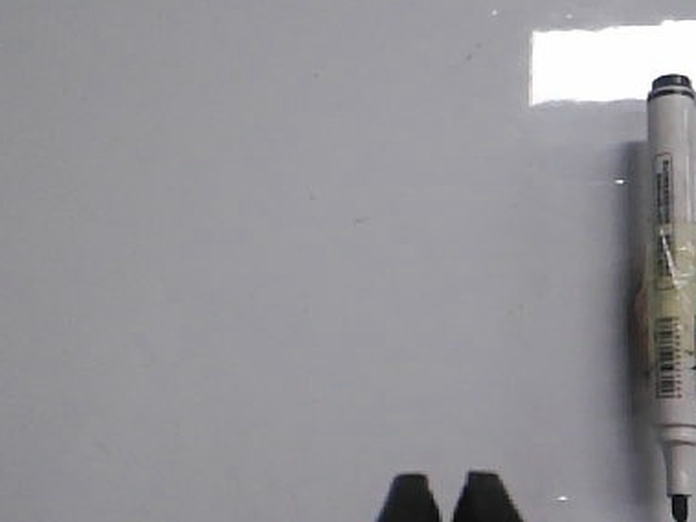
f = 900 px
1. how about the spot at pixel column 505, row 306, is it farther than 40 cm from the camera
nope
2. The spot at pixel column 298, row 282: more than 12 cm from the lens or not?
yep
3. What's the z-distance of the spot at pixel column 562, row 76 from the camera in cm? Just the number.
31.1
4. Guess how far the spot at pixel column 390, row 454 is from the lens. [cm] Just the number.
27.3
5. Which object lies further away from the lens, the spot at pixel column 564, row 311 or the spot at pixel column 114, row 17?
spot at pixel column 114, row 17
